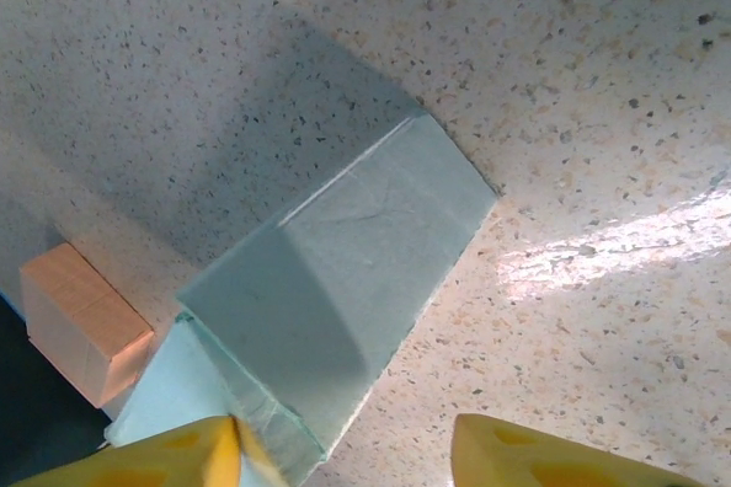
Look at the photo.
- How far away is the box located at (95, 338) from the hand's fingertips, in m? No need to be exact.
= 0.33
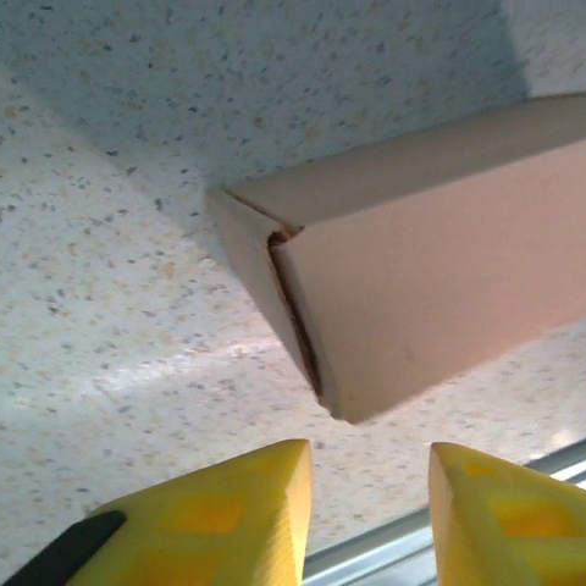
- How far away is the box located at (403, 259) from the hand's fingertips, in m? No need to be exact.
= 0.04
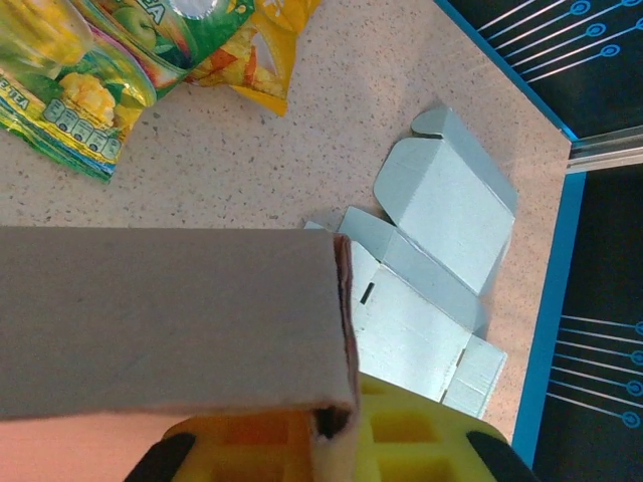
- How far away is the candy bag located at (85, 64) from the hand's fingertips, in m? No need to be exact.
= 0.21
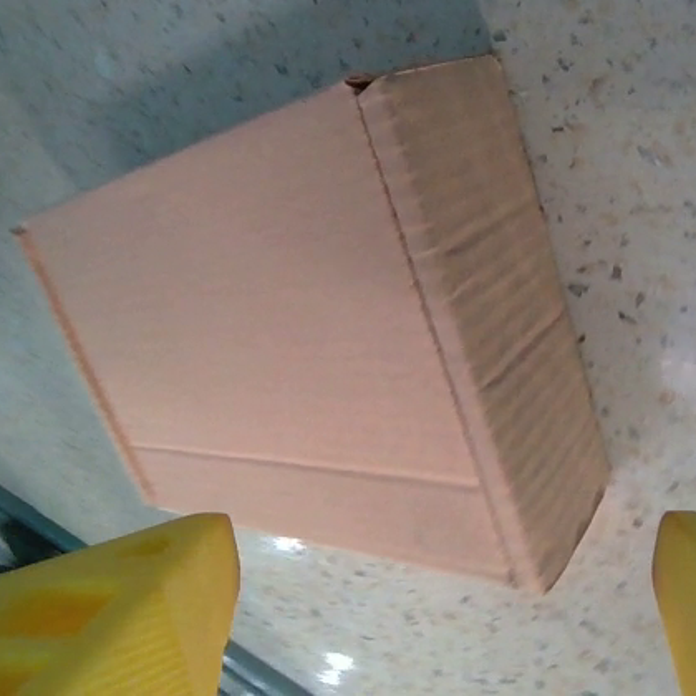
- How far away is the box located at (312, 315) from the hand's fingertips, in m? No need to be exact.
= 0.06
